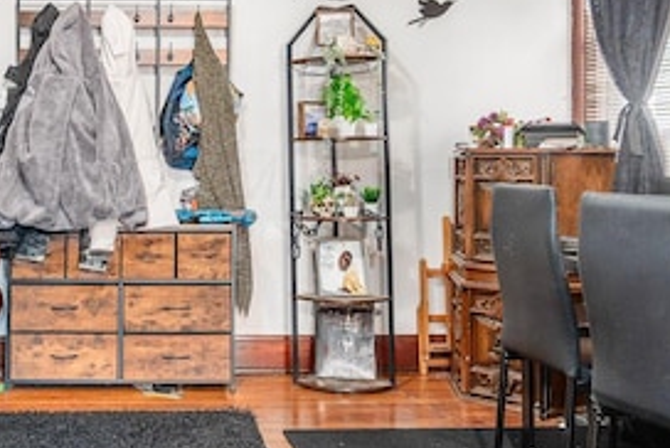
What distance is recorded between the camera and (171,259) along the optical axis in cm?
377

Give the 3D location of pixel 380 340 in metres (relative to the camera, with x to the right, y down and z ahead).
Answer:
(0.19, 0.54, 4.31)

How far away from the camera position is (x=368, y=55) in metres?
4.04

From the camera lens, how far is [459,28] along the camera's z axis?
171 inches

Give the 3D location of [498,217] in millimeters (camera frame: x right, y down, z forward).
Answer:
(490, -23, 2899)

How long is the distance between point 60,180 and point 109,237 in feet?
1.02

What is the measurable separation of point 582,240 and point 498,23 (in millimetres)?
2317

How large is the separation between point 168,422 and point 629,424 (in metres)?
1.63

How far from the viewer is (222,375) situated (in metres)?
3.83

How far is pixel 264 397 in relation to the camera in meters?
3.81

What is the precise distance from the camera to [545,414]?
364 cm

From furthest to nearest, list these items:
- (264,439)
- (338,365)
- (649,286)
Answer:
(338,365)
(264,439)
(649,286)

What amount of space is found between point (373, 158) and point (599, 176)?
39.0 inches

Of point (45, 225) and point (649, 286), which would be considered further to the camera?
point (45, 225)

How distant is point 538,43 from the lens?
4.40 metres

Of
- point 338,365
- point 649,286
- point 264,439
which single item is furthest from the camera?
point 338,365

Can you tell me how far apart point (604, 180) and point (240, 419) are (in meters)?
1.74

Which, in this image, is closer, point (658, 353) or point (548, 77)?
point (658, 353)

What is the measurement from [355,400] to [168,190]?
119 cm

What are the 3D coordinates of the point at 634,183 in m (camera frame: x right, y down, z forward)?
(1.15, -0.17, 3.77)

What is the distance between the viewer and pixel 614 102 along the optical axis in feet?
13.7

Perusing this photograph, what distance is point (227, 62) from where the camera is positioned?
4123mm

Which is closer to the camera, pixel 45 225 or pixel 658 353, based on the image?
pixel 658 353
